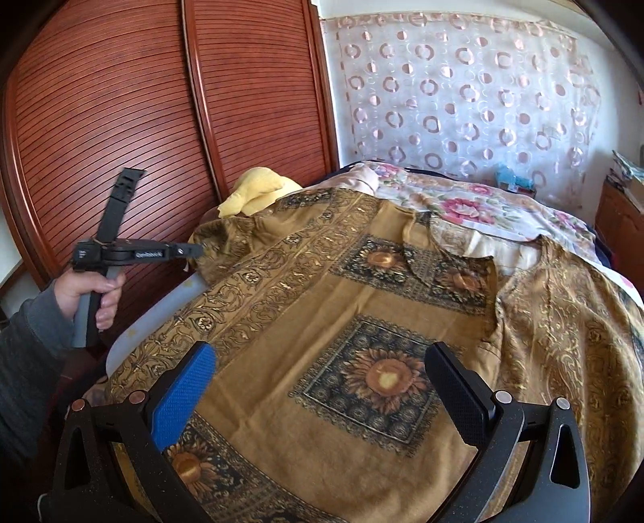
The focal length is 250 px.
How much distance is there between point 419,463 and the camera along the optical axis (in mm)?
122

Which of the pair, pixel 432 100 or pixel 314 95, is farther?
pixel 432 100

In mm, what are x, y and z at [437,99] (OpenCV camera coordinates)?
(848, -1279, 1345)

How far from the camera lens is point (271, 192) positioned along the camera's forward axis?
628mm

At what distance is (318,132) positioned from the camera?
114.4cm

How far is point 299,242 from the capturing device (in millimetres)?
333

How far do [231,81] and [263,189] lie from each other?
52.7cm

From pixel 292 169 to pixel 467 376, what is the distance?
1155 mm

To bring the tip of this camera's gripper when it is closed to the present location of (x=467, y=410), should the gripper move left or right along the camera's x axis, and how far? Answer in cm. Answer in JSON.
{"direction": "right", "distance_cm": 4.8}

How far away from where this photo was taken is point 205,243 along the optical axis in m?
0.367

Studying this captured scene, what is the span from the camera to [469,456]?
0.115m

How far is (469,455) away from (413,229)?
0.303 metres

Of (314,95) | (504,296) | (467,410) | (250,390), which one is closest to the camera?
(467,410)

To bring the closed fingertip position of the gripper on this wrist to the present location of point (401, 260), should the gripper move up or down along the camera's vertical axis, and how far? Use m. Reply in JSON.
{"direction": "up", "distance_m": 0.053}

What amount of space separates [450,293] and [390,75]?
1.975 metres

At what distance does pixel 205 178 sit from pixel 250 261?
665mm

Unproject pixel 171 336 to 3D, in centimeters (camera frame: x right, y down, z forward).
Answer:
(-16.8, 7.0, 23.6)

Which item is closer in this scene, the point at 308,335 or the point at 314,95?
the point at 308,335

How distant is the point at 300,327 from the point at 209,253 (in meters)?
0.210

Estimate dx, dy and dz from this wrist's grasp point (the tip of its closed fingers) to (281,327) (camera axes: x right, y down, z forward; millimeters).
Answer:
(-41, 17, 112)

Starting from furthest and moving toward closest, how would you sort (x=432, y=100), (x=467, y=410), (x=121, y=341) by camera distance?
(x=432, y=100), (x=121, y=341), (x=467, y=410)

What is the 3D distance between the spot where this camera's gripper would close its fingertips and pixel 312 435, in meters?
0.084

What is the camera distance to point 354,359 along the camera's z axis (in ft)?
0.662

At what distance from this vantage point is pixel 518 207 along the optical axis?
883 millimetres

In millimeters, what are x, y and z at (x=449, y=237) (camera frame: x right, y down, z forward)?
(184, -53, 323)

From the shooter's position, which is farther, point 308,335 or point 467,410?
point 308,335

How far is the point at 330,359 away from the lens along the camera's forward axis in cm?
20.6
